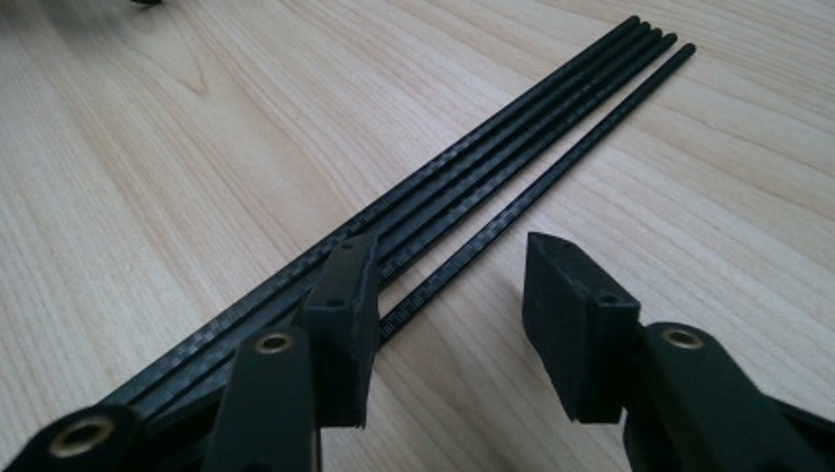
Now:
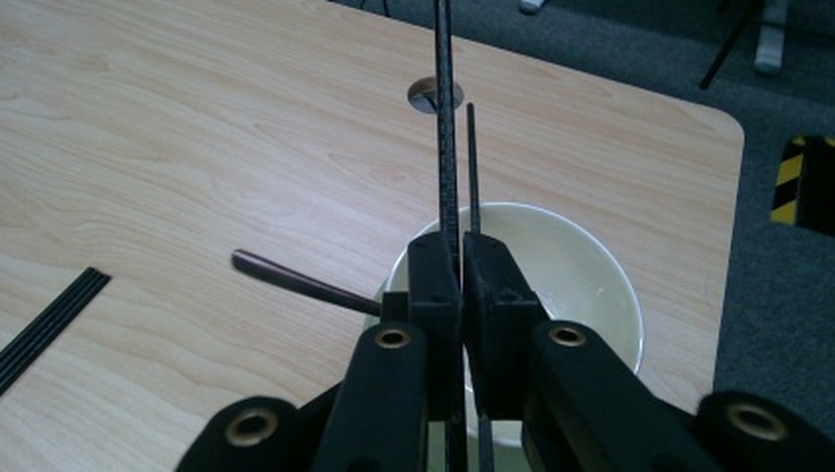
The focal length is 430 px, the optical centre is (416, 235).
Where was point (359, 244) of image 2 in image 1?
out of view
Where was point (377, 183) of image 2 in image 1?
out of view
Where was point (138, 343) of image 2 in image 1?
[776, 176]
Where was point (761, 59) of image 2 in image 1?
out of view
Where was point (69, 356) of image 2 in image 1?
[625, 161]
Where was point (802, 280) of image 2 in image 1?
out of view
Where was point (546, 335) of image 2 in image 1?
on the gripper
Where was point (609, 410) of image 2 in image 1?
on the gripper
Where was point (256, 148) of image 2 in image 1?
out of view
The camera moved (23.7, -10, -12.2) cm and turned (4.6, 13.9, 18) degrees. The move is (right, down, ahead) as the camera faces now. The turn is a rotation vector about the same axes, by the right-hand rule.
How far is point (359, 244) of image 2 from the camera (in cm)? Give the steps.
In image 1: out of view, so can't triangulate
Depth by eye ≈ 30.0 cm
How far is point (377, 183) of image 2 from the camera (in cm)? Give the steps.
In image 1: out of view, so can't triangulate
Depth by eye ≈ 32.8 cm
